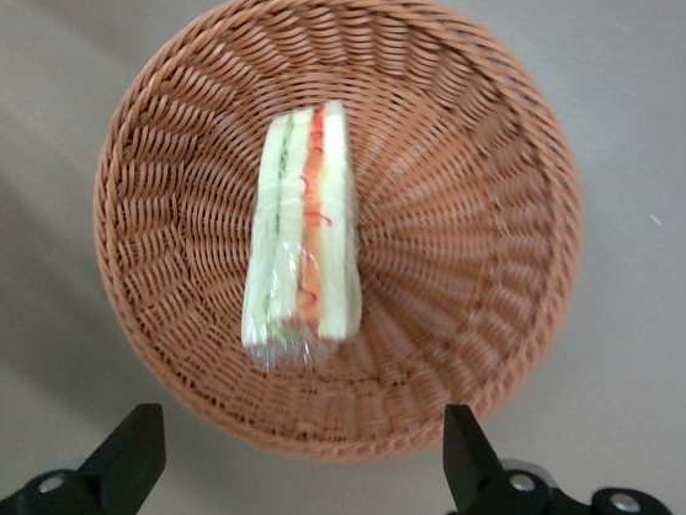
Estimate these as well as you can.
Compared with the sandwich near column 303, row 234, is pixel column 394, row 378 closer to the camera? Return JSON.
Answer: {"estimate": false}
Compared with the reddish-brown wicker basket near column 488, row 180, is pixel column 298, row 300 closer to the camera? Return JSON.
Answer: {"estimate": true}
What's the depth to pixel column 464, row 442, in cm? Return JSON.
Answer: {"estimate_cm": 12.1}
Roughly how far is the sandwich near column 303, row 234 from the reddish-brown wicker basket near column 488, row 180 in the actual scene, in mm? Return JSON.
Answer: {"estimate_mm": 134}
